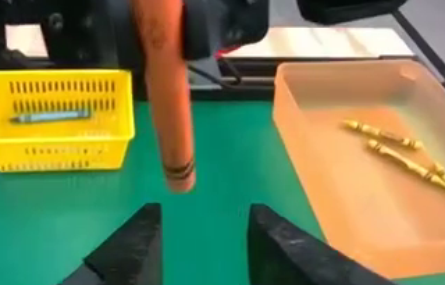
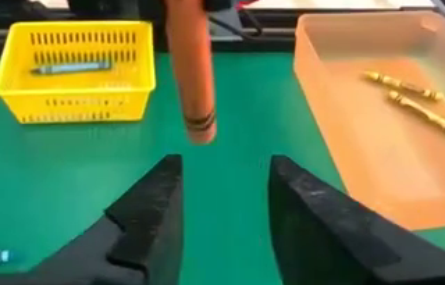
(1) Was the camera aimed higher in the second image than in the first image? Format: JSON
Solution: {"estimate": "no"}
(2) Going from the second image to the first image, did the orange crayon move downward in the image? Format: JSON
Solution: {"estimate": "yes"}
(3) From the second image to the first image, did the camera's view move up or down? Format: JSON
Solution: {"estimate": "up"}
